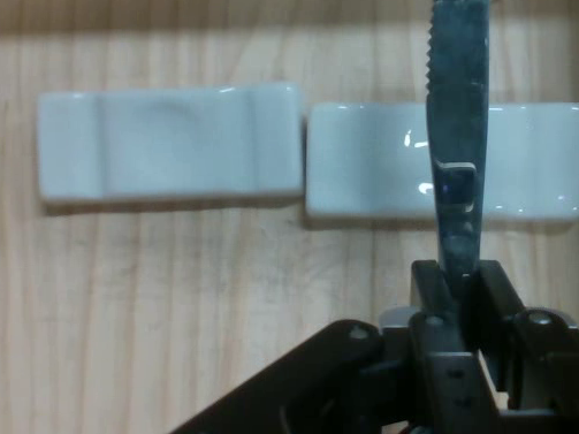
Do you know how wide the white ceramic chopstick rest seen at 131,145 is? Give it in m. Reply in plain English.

I'd put it at 0.043m.

